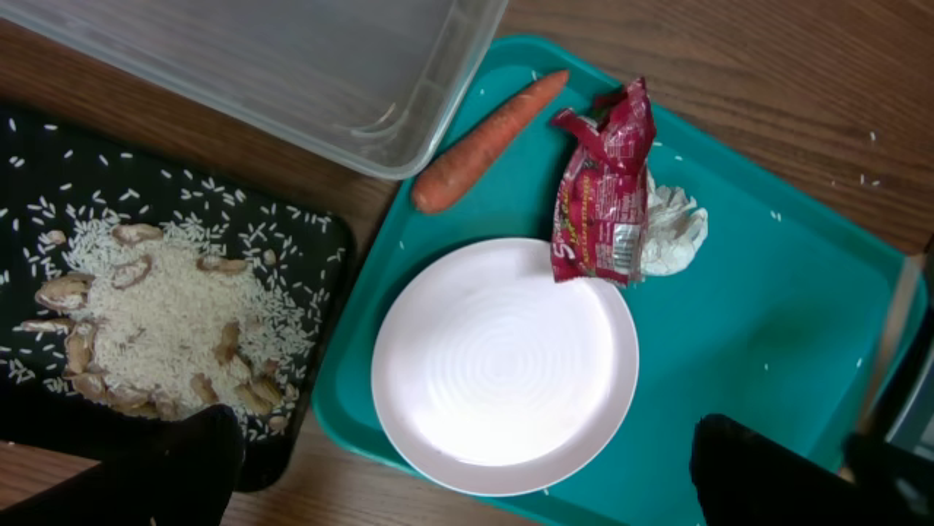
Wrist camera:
**Question:** Moving sideways at a steady speed, the black tray located at column 50, row 421 would exit the picture quickest by heading which way, left or right?
**Answer:** left

**Question:** If the gripper must move toward the red wrapper, should it shift right or left in this view?
**Answer:** right

**Question:** From the camera's view, if the gripper moved a little rightward, would the space between it and the red wrapper get smaller or larger?
**Answer:** smaller

